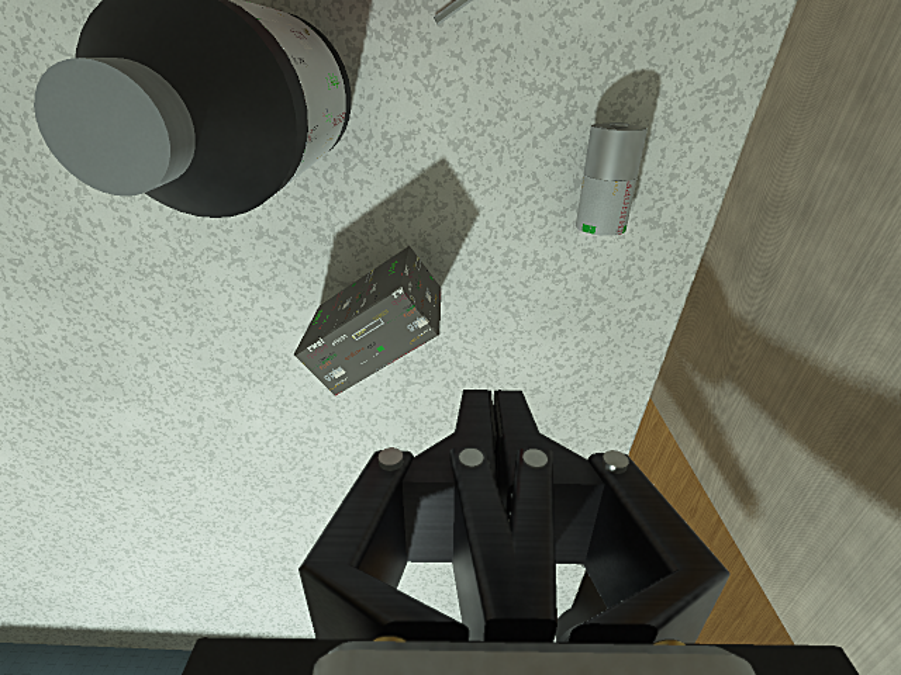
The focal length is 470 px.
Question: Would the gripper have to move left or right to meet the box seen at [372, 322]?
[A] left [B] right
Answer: A

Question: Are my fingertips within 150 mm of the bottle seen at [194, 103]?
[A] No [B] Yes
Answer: B

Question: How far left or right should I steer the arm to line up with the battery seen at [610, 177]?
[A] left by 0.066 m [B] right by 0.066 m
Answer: B

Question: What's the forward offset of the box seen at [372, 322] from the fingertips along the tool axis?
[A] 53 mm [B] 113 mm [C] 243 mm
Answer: B

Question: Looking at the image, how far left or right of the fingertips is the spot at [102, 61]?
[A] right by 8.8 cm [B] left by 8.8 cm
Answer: B

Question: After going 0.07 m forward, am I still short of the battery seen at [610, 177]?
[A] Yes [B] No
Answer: A

